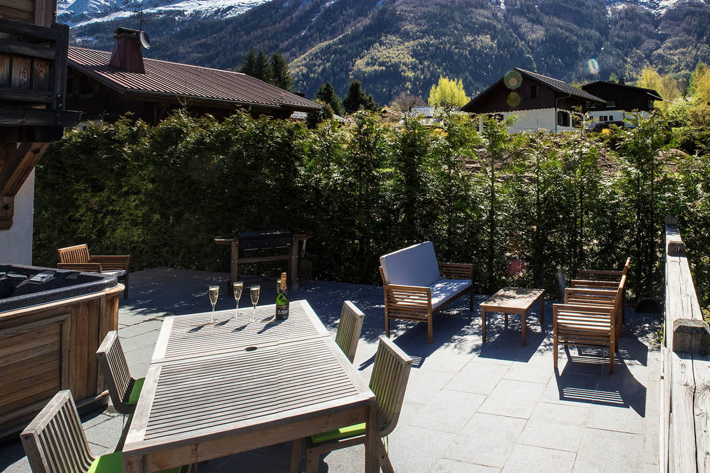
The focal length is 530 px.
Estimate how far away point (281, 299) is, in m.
4.023
